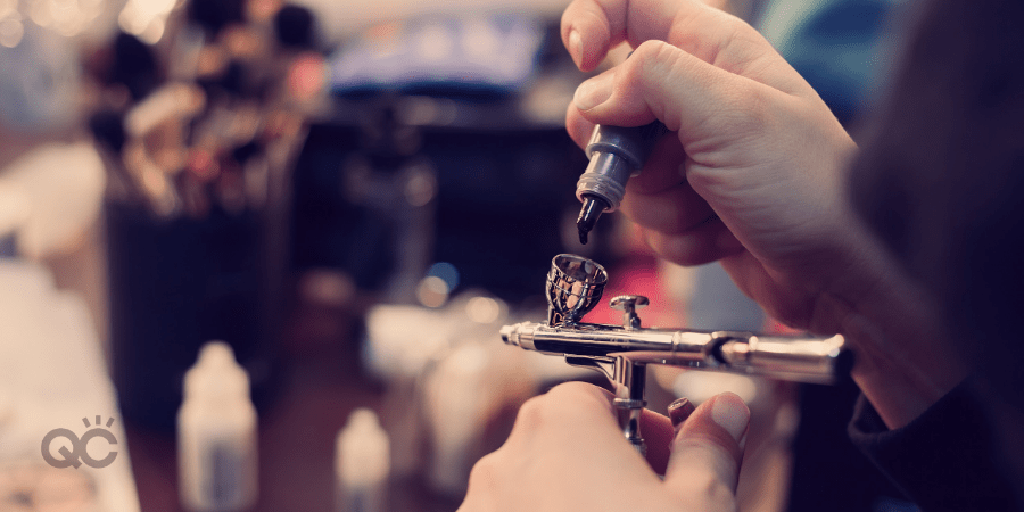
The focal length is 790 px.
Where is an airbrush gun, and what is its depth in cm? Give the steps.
Location: (658, 343)
Edges: (508, 325), (845, 373)
Span in pixels = sqrt((845 - 508)^2 + (373 - 325)^2) = 340 px
Physical span: about 13.5 cm
Distance = focal length * physical span / span in pixels = 790 * 13.5 / 340 = 31.4 cm
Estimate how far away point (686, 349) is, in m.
0.286
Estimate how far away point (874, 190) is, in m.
0.240
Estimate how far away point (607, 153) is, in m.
0.339
